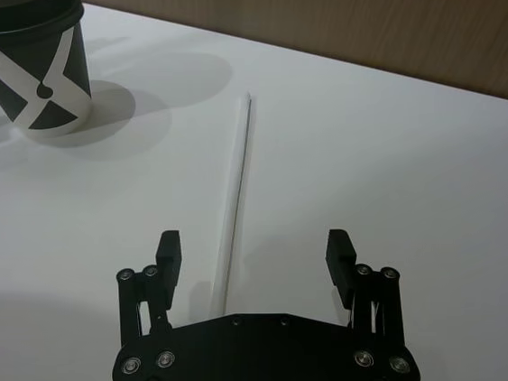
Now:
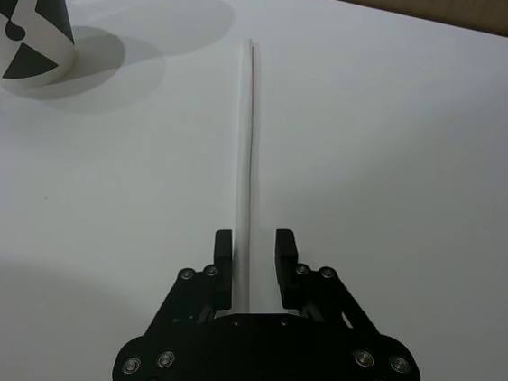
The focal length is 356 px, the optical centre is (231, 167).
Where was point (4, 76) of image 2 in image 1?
[30, 127]
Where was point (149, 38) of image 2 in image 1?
[156, 91]
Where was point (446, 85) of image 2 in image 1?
[419, 133]
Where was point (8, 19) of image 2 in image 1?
[40, 82]
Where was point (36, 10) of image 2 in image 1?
[63, 74]
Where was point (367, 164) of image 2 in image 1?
[350, 206]
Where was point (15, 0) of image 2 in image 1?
[48, 67]
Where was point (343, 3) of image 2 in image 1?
[328, 59]
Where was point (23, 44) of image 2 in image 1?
[49, 101]
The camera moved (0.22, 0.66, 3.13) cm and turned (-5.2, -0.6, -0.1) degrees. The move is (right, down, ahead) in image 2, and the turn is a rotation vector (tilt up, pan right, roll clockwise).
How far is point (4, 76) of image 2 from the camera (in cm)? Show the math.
Same point in image 1: (30, 127)
Lens distortion: small
Corrected for the turn = (30, 127) rotated by (5.2, 0.6, 0.1) degrees = (32, 94)
Parallax in x = 32 - 4 = 28 px
Pixels from centre = 32 - 231 = -199 px
Depth = (focal length · move right - pixels from centre · move ahead) / parallax = (356 · 0.22 - (-199) · 3.13) / 28 = (78.32 - (-622.87)) / 28 = 701.19 / 28 = 25.0 cm
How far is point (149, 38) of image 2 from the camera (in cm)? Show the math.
Same point in image 1: (156, 91)
Lens distortion: small
Corrected for the turn = (156, 91) rotated by (5.2, 0.6, 0.1) degrees = (158, 57)
Parallax in y = 57 - 38 = 19 px
Pixels from centre = 57 - 167 = -110 px
Depth = (focal length · move down - pixels from centre · move ahead) / parallax = (356 · 0.66 - (-110) · 3.13) / 19 = (234.96 - (-344.3)) / 19 = 579.26 / 19 = 30.5 cm
